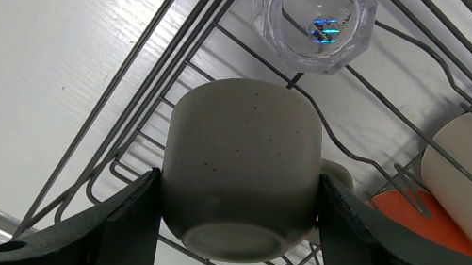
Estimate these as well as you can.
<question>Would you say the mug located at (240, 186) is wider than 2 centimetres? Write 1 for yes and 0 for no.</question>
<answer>1</answer>
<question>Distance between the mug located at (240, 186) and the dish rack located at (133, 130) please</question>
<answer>7.1 inches</answer>
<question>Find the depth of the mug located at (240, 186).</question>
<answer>4.7 inches</answer>
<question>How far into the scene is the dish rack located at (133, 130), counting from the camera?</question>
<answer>10.8 inches</answer>
